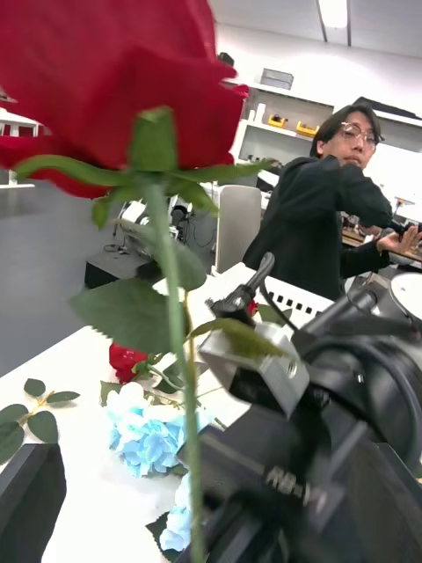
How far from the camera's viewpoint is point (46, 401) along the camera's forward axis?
0.49 meters

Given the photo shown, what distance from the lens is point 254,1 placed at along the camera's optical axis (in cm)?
415.9

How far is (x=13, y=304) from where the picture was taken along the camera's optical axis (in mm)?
2030

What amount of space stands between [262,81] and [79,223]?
3408 mm

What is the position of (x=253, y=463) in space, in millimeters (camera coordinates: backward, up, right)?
(-177, -94, 23)

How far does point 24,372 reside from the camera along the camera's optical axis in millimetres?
541

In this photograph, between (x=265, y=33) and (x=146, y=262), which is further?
(x=265, y=33)

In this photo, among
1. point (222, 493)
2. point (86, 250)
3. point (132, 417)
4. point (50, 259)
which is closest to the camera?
point (222, 493)

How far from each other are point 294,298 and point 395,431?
683 millimetres

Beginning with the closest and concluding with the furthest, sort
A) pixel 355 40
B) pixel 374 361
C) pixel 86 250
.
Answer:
pixel 374 361 < pixel 86 250 < pixel 355 40

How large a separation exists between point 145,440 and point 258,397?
0.30m

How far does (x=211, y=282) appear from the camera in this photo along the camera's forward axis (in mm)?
728

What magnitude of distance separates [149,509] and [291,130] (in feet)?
17.53

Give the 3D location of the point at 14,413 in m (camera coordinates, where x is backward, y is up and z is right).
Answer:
(-0.458, -0.176, -0.261)

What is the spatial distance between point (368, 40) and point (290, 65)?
1.00 m

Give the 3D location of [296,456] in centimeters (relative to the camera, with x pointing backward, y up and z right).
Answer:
(-17.4, -8.9, 4.5)

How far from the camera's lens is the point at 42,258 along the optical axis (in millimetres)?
2653

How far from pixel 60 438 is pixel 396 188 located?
4.09 m

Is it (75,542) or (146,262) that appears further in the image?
(146,262)

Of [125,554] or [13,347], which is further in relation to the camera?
[13,347]

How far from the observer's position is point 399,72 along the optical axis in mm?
4254

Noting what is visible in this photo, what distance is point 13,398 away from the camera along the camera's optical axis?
489 mm

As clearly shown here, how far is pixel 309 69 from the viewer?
15.290 feet
